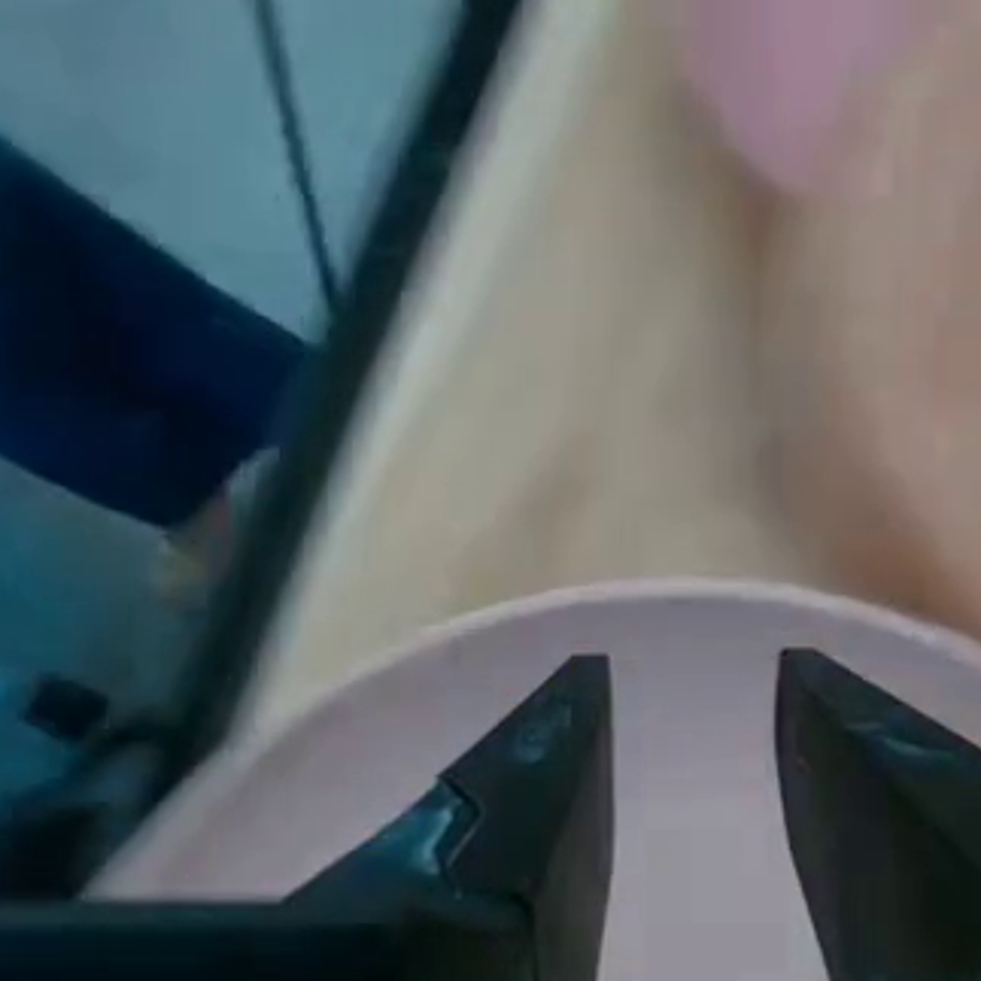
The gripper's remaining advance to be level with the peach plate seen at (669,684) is 3 inches.
